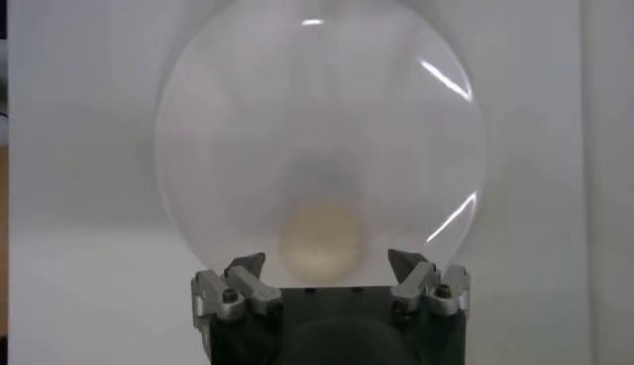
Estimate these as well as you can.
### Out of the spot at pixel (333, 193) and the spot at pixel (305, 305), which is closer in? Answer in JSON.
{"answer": "spot at pixel (305, 305)"}

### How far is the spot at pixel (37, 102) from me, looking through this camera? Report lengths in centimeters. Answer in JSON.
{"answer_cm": 29.3}

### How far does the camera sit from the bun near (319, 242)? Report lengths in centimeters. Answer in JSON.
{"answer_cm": 31.7}

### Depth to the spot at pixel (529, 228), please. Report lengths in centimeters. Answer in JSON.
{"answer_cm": 36.8}

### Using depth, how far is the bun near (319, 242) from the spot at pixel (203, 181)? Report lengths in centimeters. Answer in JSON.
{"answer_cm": 12.4}

